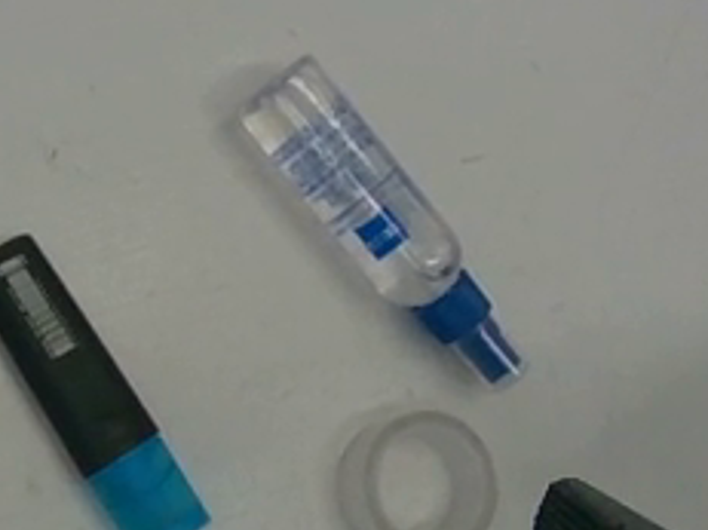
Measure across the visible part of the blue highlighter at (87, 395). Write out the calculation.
Actual size ≈ 2.5 cm
Edge pixels: (49, 419), (120, 375)
Apparent size = √((120 − 49)² + (419 − 375)²) = 84 px
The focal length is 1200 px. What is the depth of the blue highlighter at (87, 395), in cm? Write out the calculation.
Depth = focal length × actual size ÷ apparent size = 1200 × 2.5 ÷ 84 = 35.7 cm
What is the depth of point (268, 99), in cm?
39.1
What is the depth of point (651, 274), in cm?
46.9
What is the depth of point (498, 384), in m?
0.42
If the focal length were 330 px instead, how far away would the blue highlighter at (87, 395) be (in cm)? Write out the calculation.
Depth = focal length × actual size ÷ apparent size = 330 × 2.5 ÷ 84 = 9.8 cm
